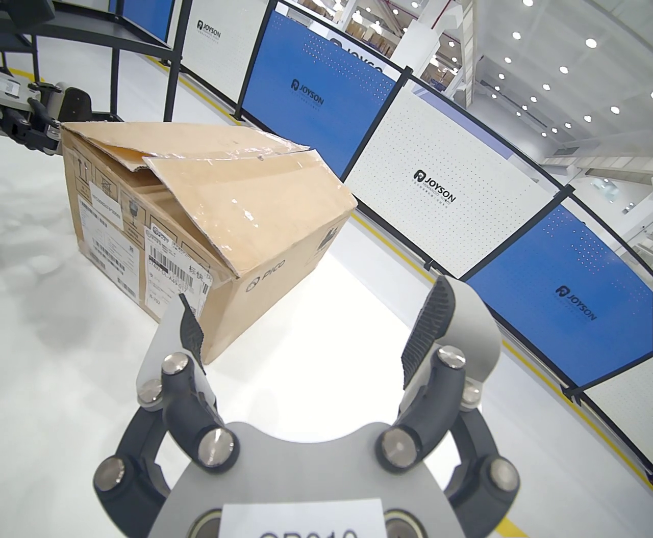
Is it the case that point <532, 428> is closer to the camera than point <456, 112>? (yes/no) Yes
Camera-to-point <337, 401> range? ~0.35 m
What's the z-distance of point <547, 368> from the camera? ~2.11 m
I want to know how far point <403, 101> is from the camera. ~1.98 m
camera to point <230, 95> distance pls ~2.67 m
